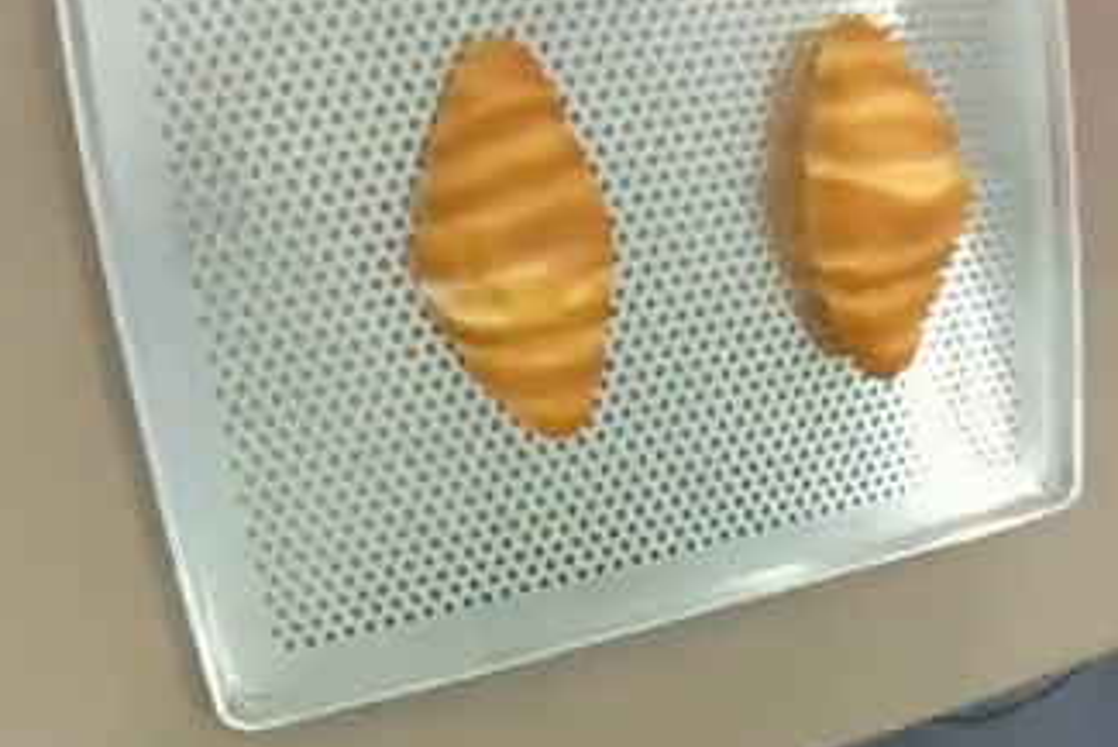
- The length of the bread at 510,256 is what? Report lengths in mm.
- 126 mm.
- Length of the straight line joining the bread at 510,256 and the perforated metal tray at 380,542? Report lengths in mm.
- 131 mm.
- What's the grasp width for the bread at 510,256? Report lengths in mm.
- 69 mm.
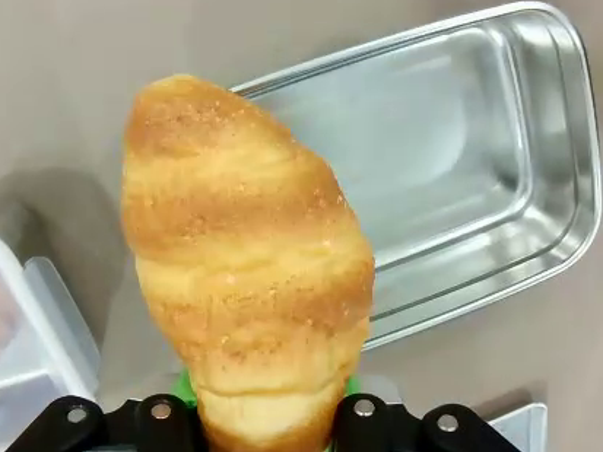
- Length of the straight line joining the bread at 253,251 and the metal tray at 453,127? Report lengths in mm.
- 183 mm.
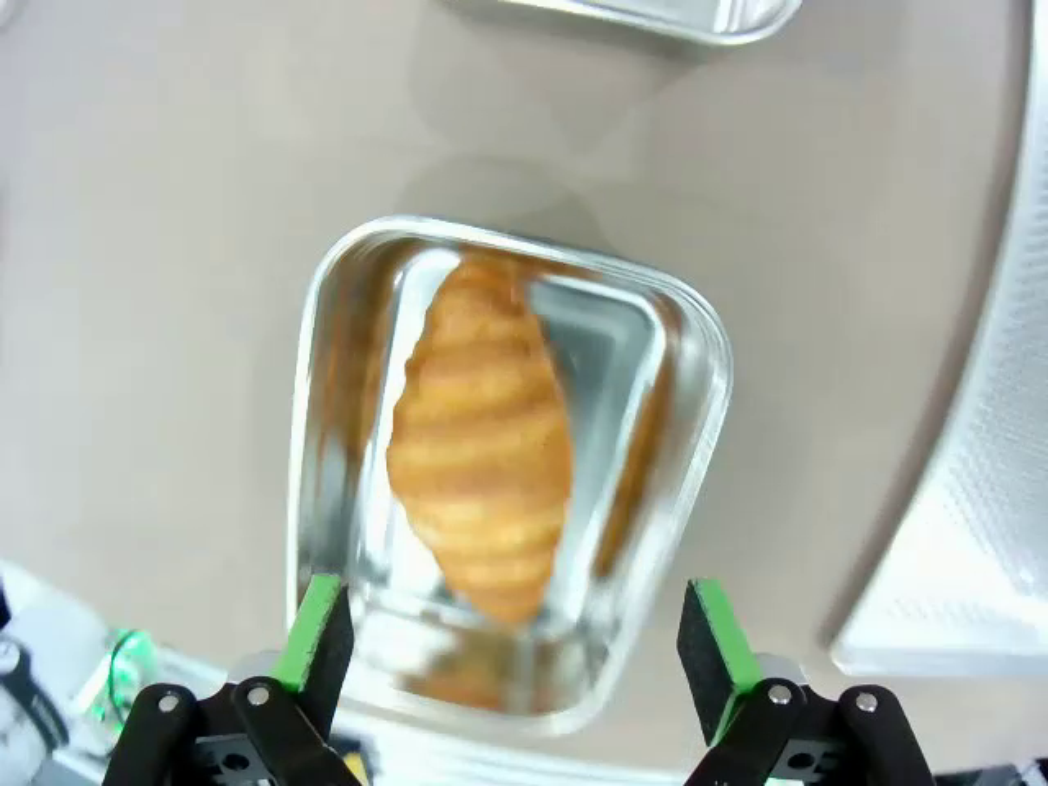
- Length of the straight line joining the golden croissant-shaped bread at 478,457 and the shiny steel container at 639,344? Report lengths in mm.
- 73 mm.
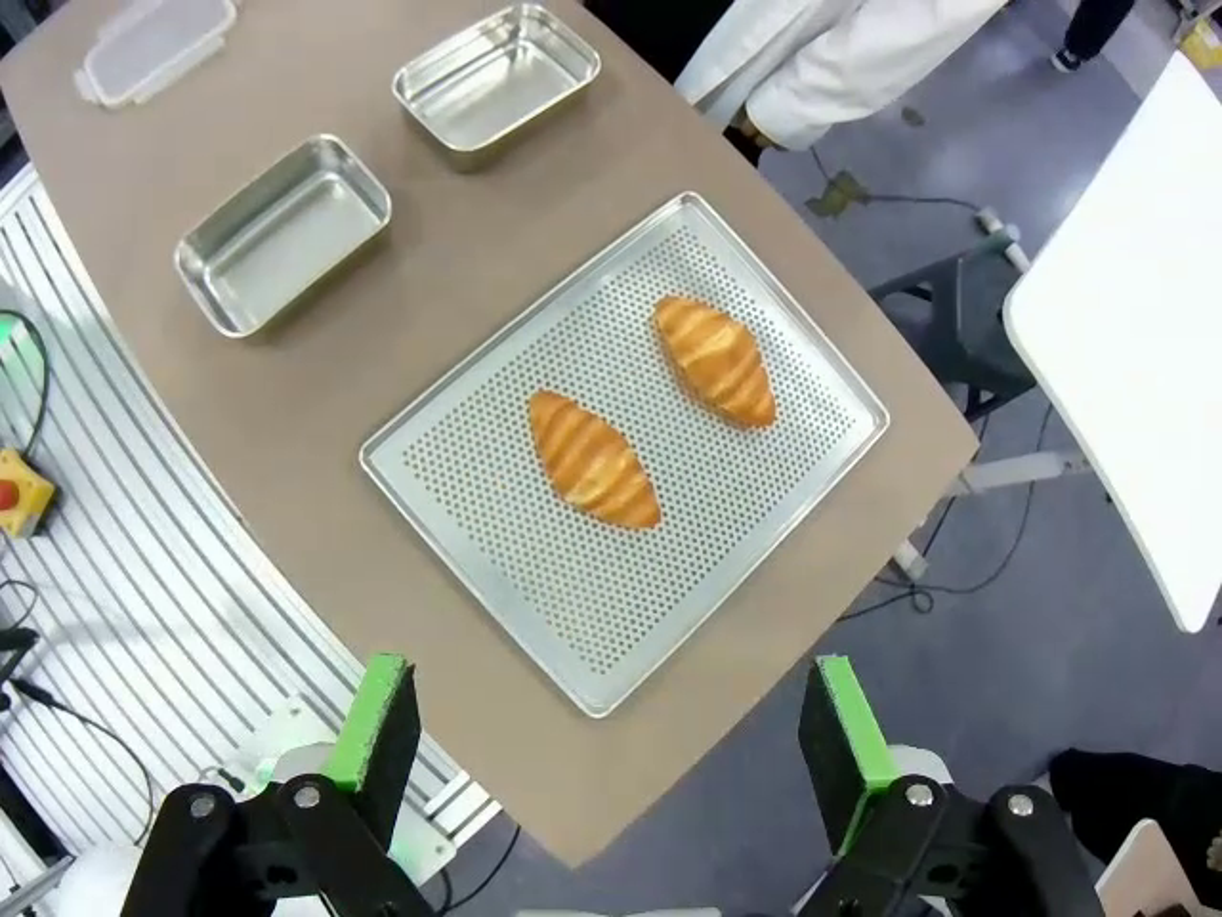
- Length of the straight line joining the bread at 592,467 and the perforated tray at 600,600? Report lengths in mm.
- 119 mm.
